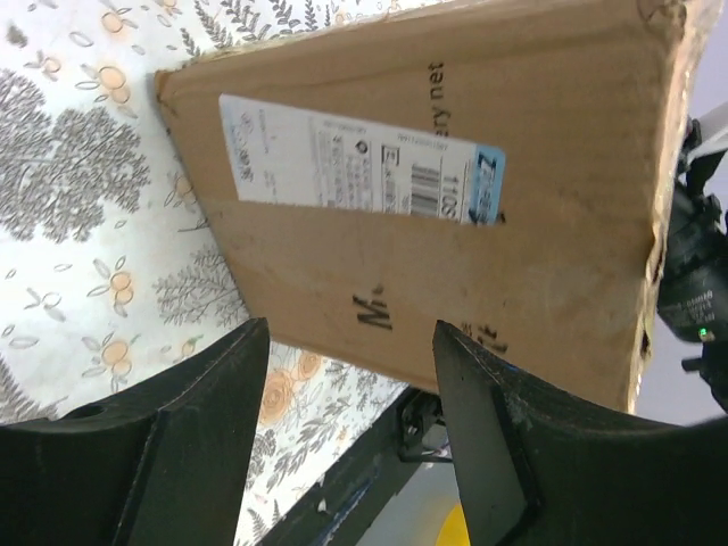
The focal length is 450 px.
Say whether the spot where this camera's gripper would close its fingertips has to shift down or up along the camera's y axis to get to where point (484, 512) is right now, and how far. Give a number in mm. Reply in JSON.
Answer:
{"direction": "down", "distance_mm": 31}

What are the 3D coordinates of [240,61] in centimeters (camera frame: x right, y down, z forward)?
(-4.7, -8.8, 18.2)

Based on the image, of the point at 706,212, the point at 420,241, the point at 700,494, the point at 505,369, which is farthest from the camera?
the point at 706,212

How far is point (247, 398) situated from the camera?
12.1 cm

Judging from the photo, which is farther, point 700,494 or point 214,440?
point 214,440

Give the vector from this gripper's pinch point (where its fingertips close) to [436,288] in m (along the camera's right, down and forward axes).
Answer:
(0.035, -0.013, 0.035)

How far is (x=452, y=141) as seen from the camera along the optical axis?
0.144 m

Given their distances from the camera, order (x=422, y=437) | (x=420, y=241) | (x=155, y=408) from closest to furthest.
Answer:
(x=155, y=408) < (x=420, y=241) < (x=422, y=437)

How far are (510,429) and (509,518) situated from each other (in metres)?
0.016

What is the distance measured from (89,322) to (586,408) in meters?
0.216

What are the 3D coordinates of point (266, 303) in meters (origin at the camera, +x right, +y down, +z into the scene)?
(-0.054, 0.016, 0.272)

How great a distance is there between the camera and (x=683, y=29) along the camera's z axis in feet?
0.318

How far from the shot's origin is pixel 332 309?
23.6 centimetres

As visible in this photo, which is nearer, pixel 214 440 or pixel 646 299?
pixel 214 440

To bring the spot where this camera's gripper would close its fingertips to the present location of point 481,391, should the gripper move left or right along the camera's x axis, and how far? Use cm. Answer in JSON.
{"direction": "right", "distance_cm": 2.8}

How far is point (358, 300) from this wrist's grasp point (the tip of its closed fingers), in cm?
7.0

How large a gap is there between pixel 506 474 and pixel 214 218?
21.2cm

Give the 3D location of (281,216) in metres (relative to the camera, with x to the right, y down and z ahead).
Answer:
(-0.036, -0.029, 0.216)

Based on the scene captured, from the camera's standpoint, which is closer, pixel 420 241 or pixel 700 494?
pixel 700 494

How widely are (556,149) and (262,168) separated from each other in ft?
0.418

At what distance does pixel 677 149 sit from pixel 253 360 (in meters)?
0.136

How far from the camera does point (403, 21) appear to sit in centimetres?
13.9

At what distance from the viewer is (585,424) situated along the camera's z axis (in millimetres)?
66

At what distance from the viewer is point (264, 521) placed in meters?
0.339

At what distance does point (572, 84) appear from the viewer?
11.5 centimetres

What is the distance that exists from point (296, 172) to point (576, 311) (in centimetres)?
12.3

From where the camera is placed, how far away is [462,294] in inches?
7.00
